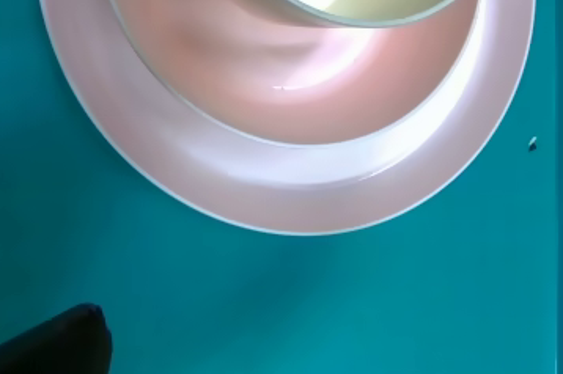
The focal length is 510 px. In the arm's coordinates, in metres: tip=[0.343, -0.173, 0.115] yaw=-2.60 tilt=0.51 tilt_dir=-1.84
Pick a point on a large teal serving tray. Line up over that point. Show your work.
Large teal serving tray: pixel (404, 326)
Spot straight below the gripper: (250, 214)
Error right in the image ≈ 0.076 m
Error up in the image ≈ -0.066 m
Image right, in the arm's axes = (cos(yaw), sin(yaw)) = (cos(-2.60), sin(-2.60)) = (-0.857, -0.516)
Image up, in the arm's axes = (-sin(yaw), cos(yaw)) = (0.516, -0.857)
Move = error right * image right + error up * image up = 0.076 * (-0.857, -0.516) + (-0.066) * (0.516, -0.857) = (-0.099, 0.017) m
Target = tip + move = (0.343, -0.173) + (-0.099, 0.017) = (0.244, -0.156) m
Distance to move = sqrt((-0.099)^2 + 0.017^2) = 0.100 m
Lined up before the move (within 0.02 m)? 0.100 >= 0.02, so no
